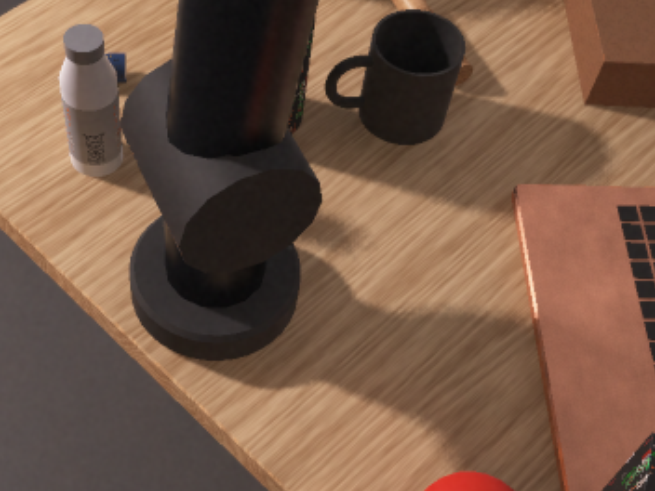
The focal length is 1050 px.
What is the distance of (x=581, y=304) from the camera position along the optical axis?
846 millimetres

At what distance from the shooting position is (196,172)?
64.4 cm

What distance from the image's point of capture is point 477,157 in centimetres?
94.0

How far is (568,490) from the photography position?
2.463 ft

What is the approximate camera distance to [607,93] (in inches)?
38.54

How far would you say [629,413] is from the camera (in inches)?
31.20

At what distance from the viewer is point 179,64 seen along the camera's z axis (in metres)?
0.612

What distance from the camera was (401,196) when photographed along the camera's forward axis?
2.971ft

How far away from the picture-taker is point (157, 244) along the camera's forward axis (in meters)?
0.807
